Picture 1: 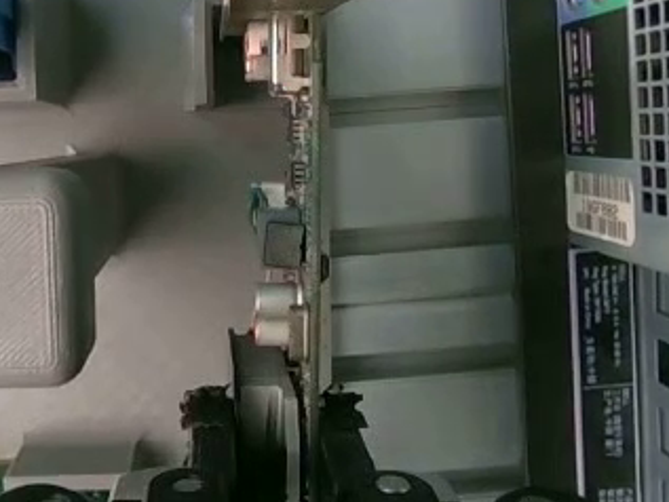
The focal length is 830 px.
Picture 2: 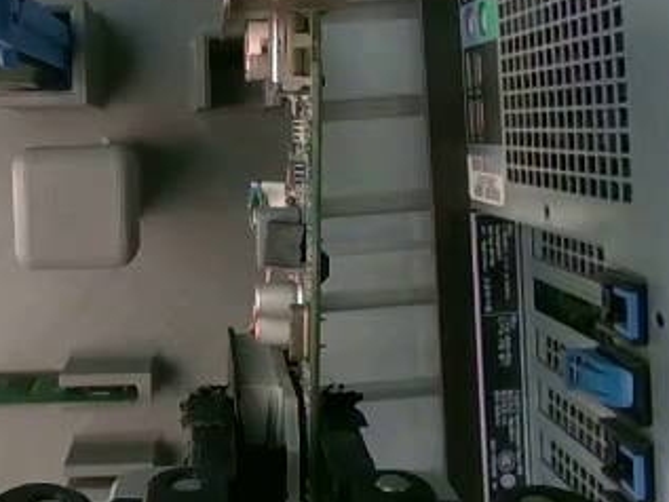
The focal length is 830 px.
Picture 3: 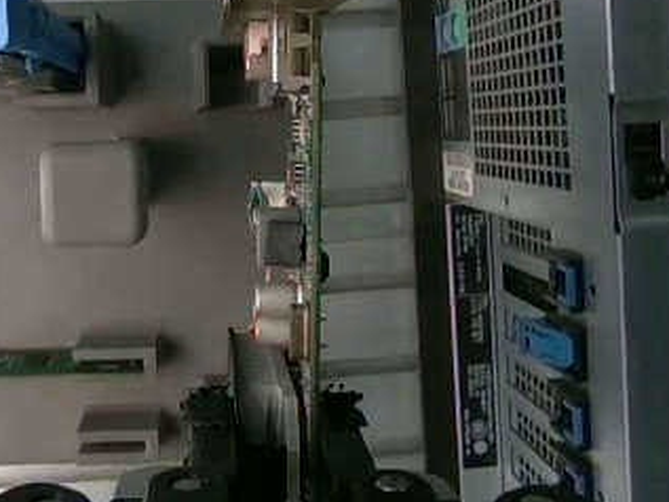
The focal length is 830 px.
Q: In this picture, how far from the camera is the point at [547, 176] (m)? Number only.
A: 0.262
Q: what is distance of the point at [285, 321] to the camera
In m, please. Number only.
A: 0.159
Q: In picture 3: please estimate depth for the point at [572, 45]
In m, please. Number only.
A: 0.235
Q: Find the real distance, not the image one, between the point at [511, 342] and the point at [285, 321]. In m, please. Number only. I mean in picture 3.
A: 0.227
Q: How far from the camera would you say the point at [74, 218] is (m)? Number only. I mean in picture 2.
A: 0.191
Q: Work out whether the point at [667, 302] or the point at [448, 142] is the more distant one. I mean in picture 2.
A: point at [448, 142]
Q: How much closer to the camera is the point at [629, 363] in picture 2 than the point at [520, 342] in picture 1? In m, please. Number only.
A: 0.039
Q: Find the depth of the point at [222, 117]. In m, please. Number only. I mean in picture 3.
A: 0.364
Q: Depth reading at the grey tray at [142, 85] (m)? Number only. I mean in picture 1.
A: 0.238
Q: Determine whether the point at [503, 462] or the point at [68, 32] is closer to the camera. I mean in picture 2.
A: point at [68, 32]
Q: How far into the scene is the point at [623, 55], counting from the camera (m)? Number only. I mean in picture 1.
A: 0.210
